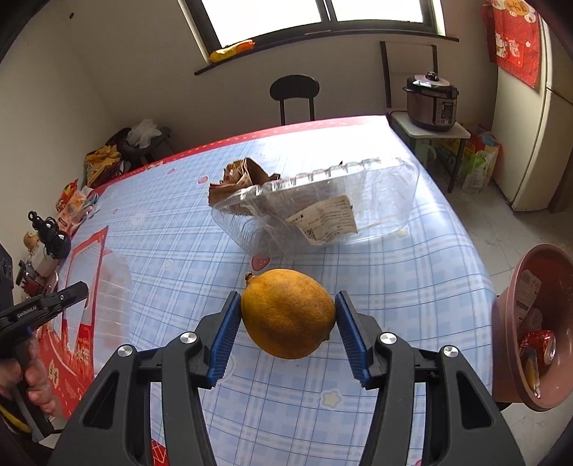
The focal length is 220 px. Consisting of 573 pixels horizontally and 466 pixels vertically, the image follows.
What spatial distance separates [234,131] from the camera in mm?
1323

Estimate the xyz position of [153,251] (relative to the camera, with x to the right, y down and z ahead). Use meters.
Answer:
(-0.241, 0.032, 0.357)

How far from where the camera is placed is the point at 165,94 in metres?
1.07

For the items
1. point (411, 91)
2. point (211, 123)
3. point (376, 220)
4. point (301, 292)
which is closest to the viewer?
point (301, 292)

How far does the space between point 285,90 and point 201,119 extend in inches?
26.42

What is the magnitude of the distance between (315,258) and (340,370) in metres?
0.13

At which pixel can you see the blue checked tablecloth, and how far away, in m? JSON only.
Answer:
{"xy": [178, 250], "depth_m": 0.338}

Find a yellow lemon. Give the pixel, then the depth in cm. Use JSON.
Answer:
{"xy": [287, 312], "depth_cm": 9.8}

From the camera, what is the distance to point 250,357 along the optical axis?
8.03 inches

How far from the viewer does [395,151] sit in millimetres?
335

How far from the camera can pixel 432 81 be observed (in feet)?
2.29

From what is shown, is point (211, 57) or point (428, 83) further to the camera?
point (211, 57)

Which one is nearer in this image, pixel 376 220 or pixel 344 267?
pixel 376 220

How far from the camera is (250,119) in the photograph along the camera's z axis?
4.135ft

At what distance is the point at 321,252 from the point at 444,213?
155 mm

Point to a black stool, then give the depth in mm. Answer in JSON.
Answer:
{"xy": [295, 93], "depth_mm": 847}

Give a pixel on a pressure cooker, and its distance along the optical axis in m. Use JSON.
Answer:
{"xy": [431, 100], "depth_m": 0.732}

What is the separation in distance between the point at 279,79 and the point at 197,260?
0.89 m

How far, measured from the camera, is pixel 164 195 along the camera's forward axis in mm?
479

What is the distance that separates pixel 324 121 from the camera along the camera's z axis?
47.9 cm

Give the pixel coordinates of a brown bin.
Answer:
[507, 323]

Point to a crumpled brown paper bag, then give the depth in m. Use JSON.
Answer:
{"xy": [239, 177], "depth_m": 0.220}

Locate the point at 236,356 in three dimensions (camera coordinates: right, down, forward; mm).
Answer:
(-52, 130, 207)
